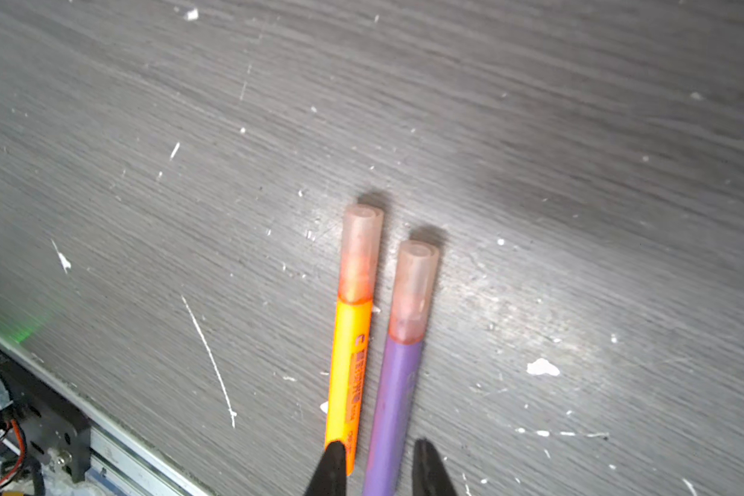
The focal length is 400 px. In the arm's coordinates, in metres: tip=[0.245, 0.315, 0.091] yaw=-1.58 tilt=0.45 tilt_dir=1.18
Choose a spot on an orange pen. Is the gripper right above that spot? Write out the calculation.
Orange pen: at (362, 216)
Going straight down, the gripper lands at: (459, 308)
Error right in the image ≈ -0.036 m
Error up in the image ≈ 0.035 m
Image right, in the arm's axes = (cos(yaw), sin(yaw)) = (cos(-1.58), sin(-1.58)) = (-0.009, -1.000)
Image up, in the arm's axes = (-sin(yaw), cos(yaw)) = (1.000, -0.009)
Move = error right × image right + error up × image up = -0.036 × (-0.009, -1.000) + 0.035 × (1.000, -0.009) = (0.035, 0.036) m
New position = tip + move = (0.245, 0.315) + (0.035, 0.036) = (0.280, 0.351) m
Length of the move = √(0.035² + 0.036²) = 0.050 m
Lined up (within 0.02 m)? 0.050 ≥ 0.02, so no
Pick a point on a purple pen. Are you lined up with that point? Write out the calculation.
Purple pen: at (418, 259)
Going straight down, the gripper lands at: (459, 308)
Error right in the image ≈ -0.013 m
Error up in the image ≈ 0.023 m
Image right, in the arm's axes = (cos(yaw), sin(yaw)) = (cos(-1.58), sin(-1.58)) = (-0.009, -1.000)
Image up, in the arm's axes = (-sin(yaw), cos(yaw)) = (1.000, -0.009)
Move = error right × image right + error up × image up = -0.013 × (-0.009, -1.000) + 0.023 × (1.000, -0.009) = (0.023, 0.013) m
New position = tip + move = (0.245, 0.315) + (0.023, 0.013) = (0.268, 0.328) m
Length of the move = √(0.023² + 0.013²) = 0.026 m
Lined up (within 0.02 m)? 0.026 ≥ 0.02, so no
